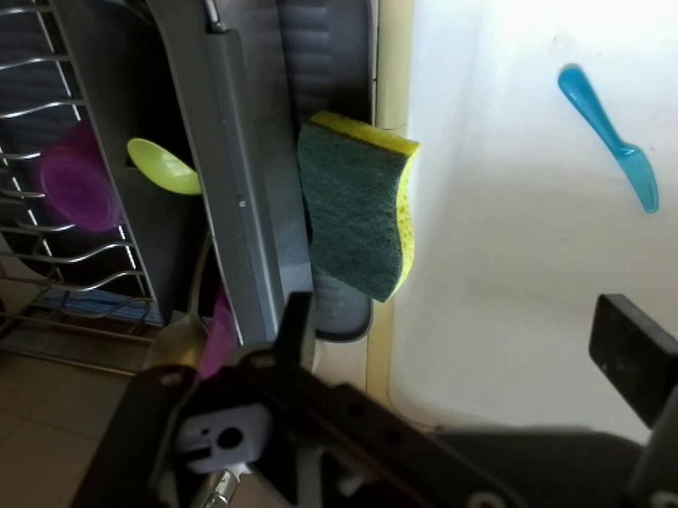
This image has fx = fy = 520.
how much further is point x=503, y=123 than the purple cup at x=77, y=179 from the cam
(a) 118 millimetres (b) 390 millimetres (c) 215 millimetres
c

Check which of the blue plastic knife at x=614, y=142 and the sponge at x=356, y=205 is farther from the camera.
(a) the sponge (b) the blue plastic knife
b

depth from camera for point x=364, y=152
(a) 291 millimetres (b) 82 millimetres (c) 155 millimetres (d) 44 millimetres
a

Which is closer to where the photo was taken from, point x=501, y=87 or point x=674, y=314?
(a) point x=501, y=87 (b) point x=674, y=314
a

